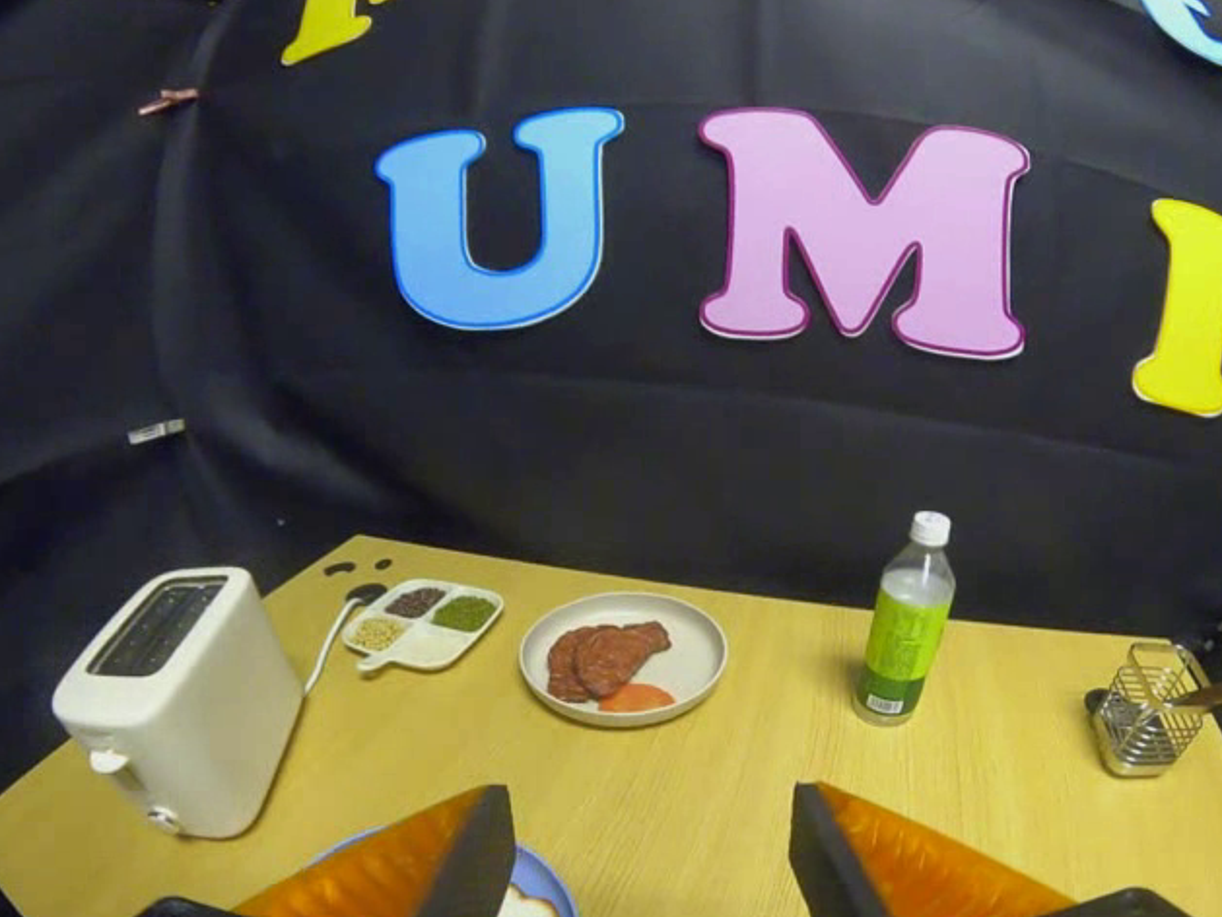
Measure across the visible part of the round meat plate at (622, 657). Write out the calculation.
Actual size ≈ 20.5 cm
Opposite edges: (519, 660), (725, 660)
Size in the image = 725 − 519 = 206 px
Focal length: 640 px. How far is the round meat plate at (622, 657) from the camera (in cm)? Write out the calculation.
Distance = focal length × actual size / size in the image = 640 × 20.5 / 206 = 63.7 cm
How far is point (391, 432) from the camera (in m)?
0.836
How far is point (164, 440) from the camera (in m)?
0.815
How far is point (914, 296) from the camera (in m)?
0.575
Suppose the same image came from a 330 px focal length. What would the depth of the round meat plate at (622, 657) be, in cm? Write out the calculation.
Distance = focal length × actual size / size in the image = 330 × 20.5 / 206 = 32.8 cm
